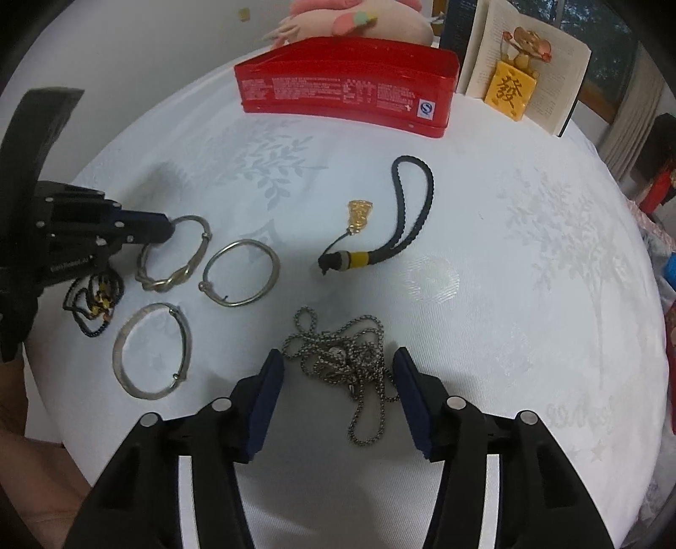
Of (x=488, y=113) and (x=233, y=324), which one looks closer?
(x=233, y=324)

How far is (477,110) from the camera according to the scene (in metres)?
0.264

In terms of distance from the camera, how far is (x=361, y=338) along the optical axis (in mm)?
126

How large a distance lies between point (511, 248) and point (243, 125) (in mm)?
290

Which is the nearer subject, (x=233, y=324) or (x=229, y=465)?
(x=229, y=465)

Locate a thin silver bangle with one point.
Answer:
[240,272]

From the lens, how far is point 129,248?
0.534 feet

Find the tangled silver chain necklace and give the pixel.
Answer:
(350, 359)

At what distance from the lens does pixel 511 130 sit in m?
0.243

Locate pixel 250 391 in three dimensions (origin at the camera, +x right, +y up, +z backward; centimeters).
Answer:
(-3.1, -3.7, -8.5)

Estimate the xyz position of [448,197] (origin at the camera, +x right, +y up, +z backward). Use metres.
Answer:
(0.082, 0.067, -0.171)

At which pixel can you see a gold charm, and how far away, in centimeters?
(359, 215), 16.1 centimeters

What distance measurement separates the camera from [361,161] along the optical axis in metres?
0.191

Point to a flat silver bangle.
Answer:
(152,350)

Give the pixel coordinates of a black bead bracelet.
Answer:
(95,302)

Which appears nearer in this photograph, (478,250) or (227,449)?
(227,449)

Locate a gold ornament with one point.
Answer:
(513, 85)

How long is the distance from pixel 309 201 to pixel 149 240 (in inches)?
4.93

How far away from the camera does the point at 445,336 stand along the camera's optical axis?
124 millimetres

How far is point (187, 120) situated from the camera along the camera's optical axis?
0.274 metres

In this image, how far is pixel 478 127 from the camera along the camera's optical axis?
0.770ft

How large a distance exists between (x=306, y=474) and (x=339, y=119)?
11.57 inches

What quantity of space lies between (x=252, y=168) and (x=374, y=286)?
14.5 cm
